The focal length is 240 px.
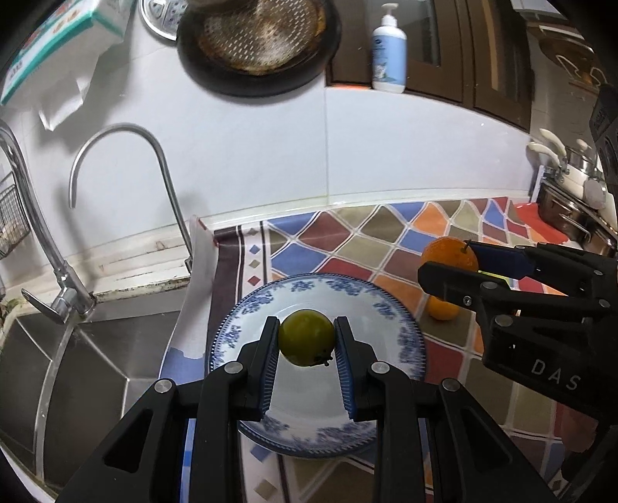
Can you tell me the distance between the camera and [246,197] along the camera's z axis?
367mm

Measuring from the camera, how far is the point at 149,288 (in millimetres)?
337

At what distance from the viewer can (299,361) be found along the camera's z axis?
0.340 ft

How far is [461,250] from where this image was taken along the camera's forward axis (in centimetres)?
11.6

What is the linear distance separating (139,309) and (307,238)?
1.000 feet

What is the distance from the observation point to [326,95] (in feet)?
0.953

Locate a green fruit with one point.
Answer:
(306, 341)

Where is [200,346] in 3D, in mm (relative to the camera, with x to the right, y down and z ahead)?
(-121, 96, 243)

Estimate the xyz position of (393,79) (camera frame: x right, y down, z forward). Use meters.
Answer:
(0.147, -0.309, 0.292)

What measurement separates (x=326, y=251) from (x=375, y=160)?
182 mm

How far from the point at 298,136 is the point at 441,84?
371 millimetres

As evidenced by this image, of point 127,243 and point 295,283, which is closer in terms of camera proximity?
point 295,283

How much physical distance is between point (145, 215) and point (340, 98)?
1.216 ft

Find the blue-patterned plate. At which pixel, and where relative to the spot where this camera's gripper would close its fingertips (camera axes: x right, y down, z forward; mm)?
(390, 310), offset (97, 19, 124)

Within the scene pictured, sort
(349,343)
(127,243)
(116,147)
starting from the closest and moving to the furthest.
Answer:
(349,343) < (116,147) < (127,243)

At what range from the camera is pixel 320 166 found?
36.1cm

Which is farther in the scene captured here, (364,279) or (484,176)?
(484,176)

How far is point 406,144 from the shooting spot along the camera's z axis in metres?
0.362

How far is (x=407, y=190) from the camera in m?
0.420
